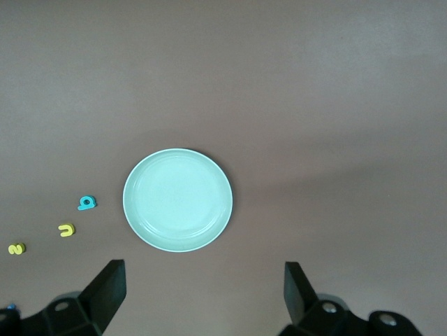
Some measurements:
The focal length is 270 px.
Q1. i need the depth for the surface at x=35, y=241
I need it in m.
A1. The camera is 0.521 m from the surface at x=35, y=241.

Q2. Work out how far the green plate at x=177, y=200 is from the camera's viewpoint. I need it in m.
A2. Estimated at 0.515 m.

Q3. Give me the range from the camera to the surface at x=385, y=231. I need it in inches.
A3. Roughly 21.8 in.

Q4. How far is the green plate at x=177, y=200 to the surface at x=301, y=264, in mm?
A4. Close to 291 mm.

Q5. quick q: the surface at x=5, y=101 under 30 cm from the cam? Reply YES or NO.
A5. NO

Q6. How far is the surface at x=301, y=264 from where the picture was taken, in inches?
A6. It's roughly 22.1 in from the lens.

